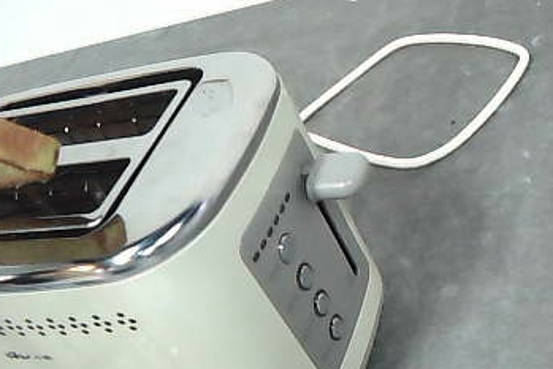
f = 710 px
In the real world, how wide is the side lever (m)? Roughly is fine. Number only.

0.03

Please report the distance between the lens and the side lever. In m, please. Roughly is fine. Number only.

0.34

